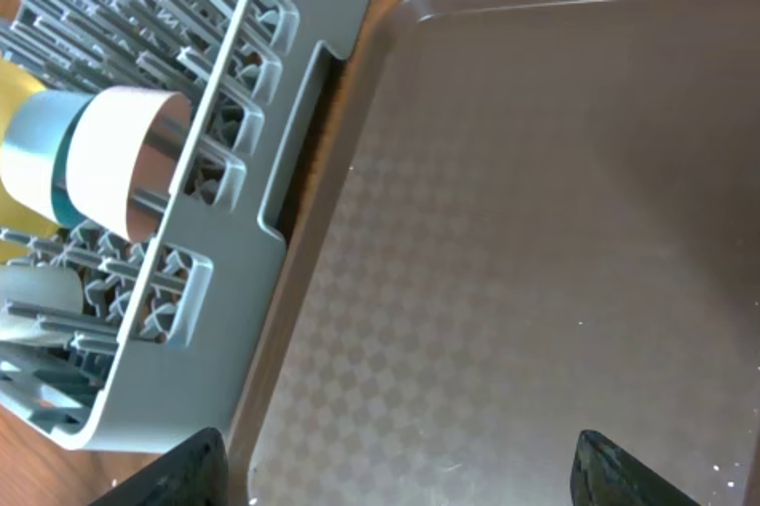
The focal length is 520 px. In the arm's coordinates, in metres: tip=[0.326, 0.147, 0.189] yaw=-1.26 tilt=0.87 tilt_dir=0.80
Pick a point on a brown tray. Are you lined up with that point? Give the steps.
Brown tray: pixel (562, 268)
Where the gripper would land if lowered vertically: (584, 460)
Offset right in the image ≈ -0.001 m
Offset up in the image ≈ 0.101 m
Image right, in the arm's axes = (cos(yaw), sin(yaw)) = (cos(-1.26), sin(-1.26)) = (0.306, -0.952)
Image up, in the arm's axes = (-sin(yaw), cos(yaw)) = (0.952, 0.306)
Move = offset right × image right + offset up × image up = -0.001 × (0.306, -0.952) + 0.101 × (0.952, 0.306) = (0.096, 0.032) m
Target = tip + move = (0.326, 0.147) + (0.096, 0.032) = (0.422, 0.179) m
Length of the move = √(0.096² + 0.032²) = 0.101 m
Lined up (within 0.02 m)? 0.101 ≥ 0.02, so no
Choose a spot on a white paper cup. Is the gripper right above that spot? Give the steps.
White paper cup: pixel (118, 165)
Where the gripper would land if lowered vertically: (584, 460)
Offset right in the image ≈ -0.254 m
Offset up in the image ≈ 0.181 m
Image right, in the arm's axes = (cos(yaw), sin(yaw)) = (cos(-1.26), sin(-1.26)) = (0.306, -0.952)
Image up, in the arm's axes = (-sin(yaw), cos(yaw)) = (0.952, 0.306)
Move = offset right × image right + offset up × image up = -0.254 × (0.306, -0.952) + 0.181 × (0.952, 0.306) = (0.095, 0.297) m
Target = tip + move = (0.326, 0.147) + (0.095, 0.297) = (0.421, 0.444) m
Length of the move = √(0.095² + 0.297²) = 0.312 m
Lined up (within 0.02 m)? 0.312 ≥ 0.02, so no
